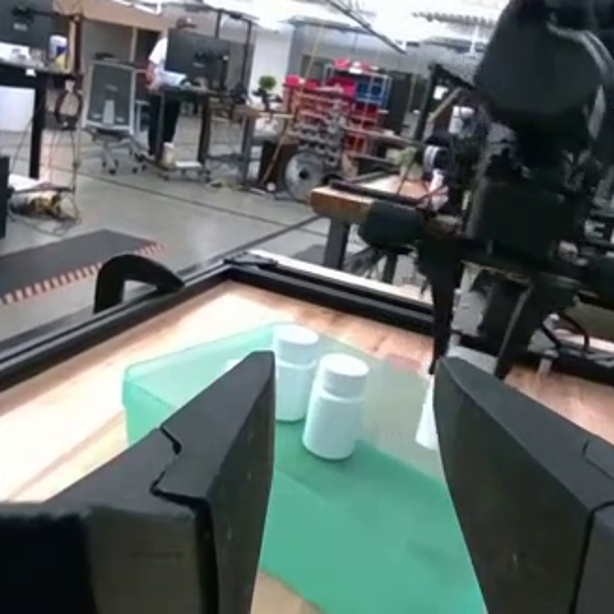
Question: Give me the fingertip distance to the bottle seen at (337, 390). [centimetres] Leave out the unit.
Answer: 35

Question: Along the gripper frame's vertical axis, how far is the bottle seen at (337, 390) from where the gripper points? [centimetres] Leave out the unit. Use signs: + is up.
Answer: -17

